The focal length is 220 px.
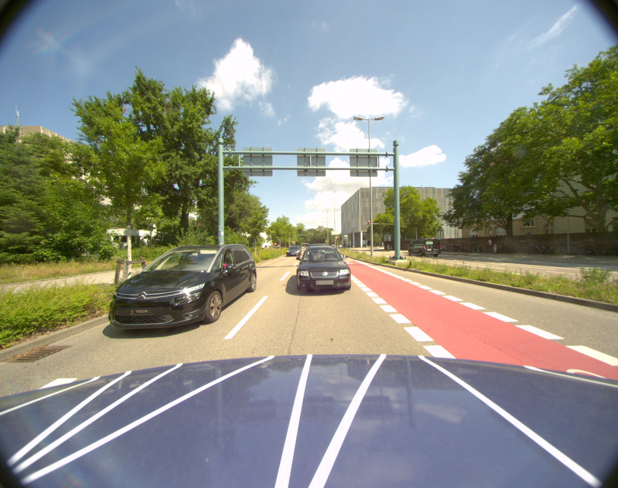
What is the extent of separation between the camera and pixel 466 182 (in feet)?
99.0

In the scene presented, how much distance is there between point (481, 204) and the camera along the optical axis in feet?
88.3

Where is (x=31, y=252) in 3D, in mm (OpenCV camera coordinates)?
(-15241, 311, 11872)

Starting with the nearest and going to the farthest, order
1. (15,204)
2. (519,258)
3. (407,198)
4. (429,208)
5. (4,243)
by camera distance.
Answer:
1. (4,243)
2. (15,204)
3. (519,258)
4. (429,208)
5. (407,198)

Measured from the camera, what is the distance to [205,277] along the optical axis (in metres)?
4.43

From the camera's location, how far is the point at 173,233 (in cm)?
2298

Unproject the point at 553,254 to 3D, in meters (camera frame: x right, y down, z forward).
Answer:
(26.15, 0.88, 23.37)

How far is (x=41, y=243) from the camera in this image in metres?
12.2

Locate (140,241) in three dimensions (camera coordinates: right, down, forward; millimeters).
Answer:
(-21921, -623, 28002)

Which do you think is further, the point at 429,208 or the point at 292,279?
the point at 429,208

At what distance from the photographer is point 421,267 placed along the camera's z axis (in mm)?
10706

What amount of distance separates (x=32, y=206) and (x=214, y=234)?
13938mm

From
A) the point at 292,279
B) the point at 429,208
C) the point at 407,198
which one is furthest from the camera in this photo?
the point at 407,198

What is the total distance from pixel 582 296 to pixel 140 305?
373 inches

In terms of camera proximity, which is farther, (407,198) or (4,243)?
(407,198)

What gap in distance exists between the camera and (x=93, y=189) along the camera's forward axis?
19.0 feet

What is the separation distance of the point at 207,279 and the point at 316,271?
299cm

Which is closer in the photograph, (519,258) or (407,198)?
(519,258)

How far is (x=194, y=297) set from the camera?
13.2 ft

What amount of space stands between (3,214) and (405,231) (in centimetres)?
5740

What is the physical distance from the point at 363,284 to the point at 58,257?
17133 millimetres

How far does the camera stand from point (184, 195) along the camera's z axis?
22.6 m

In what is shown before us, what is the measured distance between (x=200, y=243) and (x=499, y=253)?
35682 millimetres
